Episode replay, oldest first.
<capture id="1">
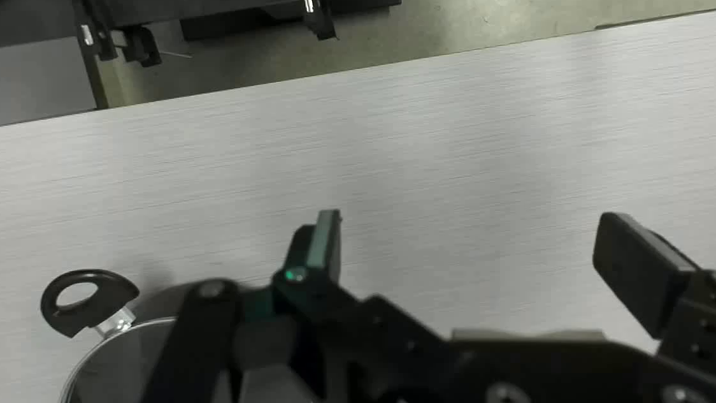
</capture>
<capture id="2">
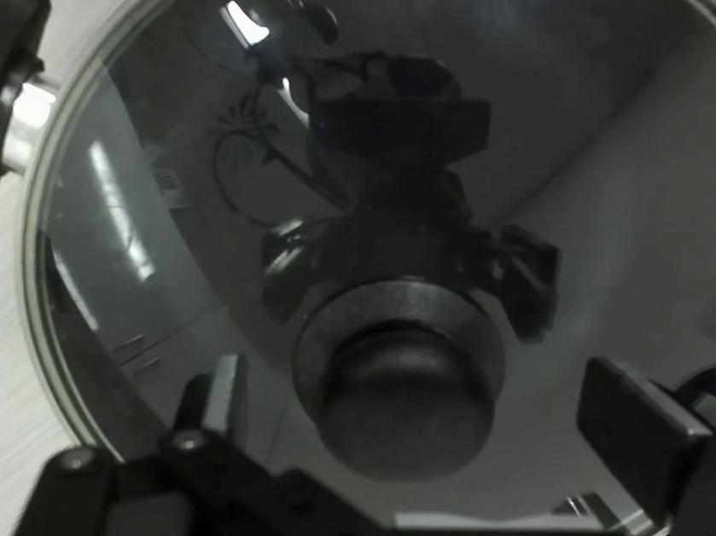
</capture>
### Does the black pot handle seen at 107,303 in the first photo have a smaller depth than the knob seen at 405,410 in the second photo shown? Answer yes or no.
No

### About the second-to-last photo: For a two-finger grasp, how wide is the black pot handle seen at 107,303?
5.7 cm

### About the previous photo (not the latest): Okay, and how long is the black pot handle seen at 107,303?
8.0 cm

